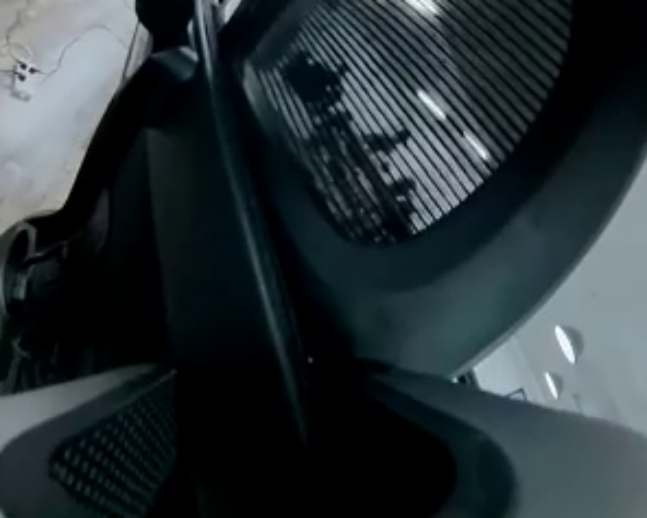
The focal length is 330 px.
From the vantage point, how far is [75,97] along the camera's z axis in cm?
120.1

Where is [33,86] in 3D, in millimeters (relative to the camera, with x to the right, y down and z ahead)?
(-1263, -739, 966)

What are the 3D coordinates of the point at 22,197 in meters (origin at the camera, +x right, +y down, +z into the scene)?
(-1.029, -0.179, 0.829)

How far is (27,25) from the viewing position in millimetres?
976

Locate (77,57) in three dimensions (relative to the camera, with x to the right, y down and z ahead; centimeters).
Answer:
(-134.8, -111.0, 128.6)

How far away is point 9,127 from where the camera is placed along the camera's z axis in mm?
822

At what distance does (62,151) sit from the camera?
1045mm

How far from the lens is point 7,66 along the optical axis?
841mm

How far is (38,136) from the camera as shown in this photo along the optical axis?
3.096 feet

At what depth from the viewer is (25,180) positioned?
851 mm

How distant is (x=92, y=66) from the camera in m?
1.395

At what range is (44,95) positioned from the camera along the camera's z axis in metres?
1.017
